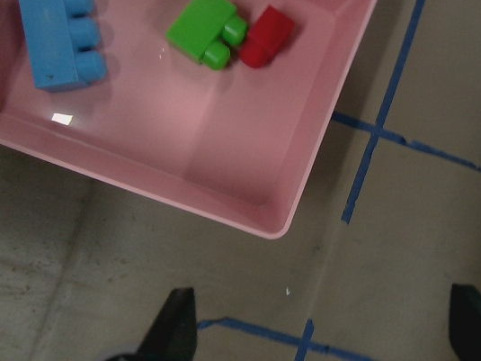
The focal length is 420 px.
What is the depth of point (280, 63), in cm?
43.5
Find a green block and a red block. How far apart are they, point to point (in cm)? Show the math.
Green block: pixel (209, 19), depth ≈ 39.2 cm
Red block: pixel (271, 31), depth ≈ 40.0 cm
Offset across the image ≈ 5.9 cm
Depth offset = 40.0 - 39.2 = 0.8 cm
Distance = √(offset across the image² + depth offset²) = √(5.9² + 0.8²) = 6.0 cm
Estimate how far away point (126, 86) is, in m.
0.41
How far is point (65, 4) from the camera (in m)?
0.38
